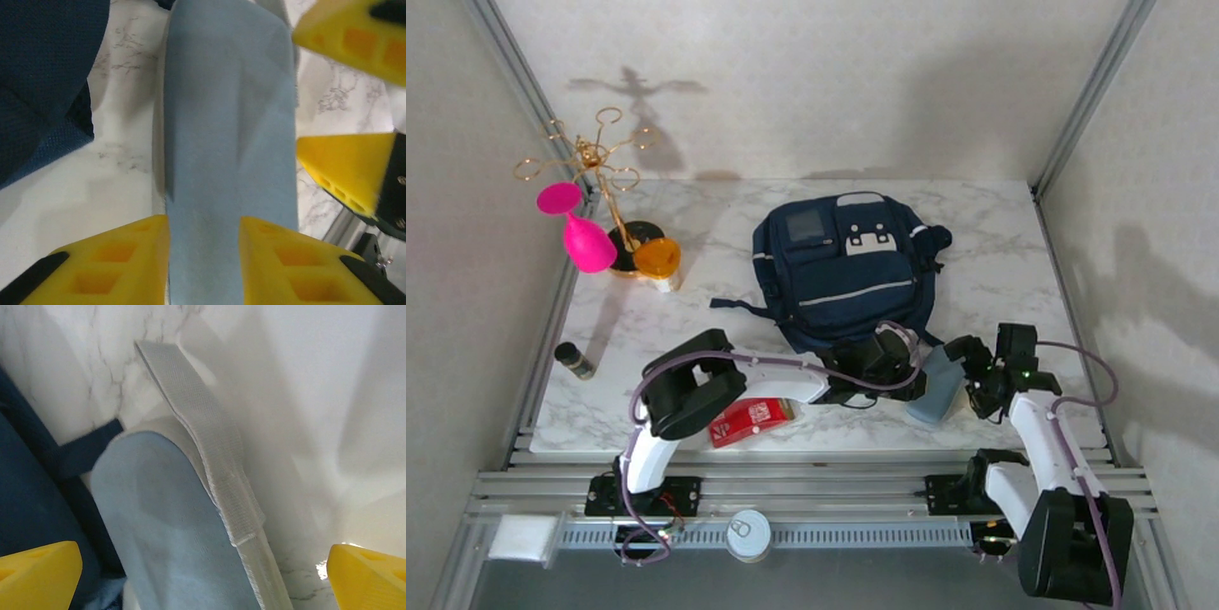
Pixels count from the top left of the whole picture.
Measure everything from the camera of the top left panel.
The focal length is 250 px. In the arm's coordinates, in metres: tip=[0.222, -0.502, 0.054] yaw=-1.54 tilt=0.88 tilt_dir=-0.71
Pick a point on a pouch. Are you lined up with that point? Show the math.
Pouch: pixel (228, 127)
Spot straight below the gripper: (187, 223)
Offset right in the image ≈ 0.016 m
Offset up in the image ≈ 0.042 m
Image right, in the arm's axes = (cos(yaw), sin(yaw)) = (cos(-1.54), sin(-1.54)) = (0.031, -1.000)
Image up, in the arm's axes = (-sin(yaw), cos(yaw)) = (1.000, 0.031)
Move = offset right × image right + offset up × image up = 0.016 × (0.031, -1.000) + 0.042 × (1.000, 0.031) = (0.042, -0.015) m
Target = tip + move = (0.222, -0.502) + (0.042, -0.015) = (0.264, -0.517) m
Distance to move = √(0.042² + (-0.015)²) = 0.045 m
Lined up (within 0.02 m)? 0.045 ≥ 0.02, so no
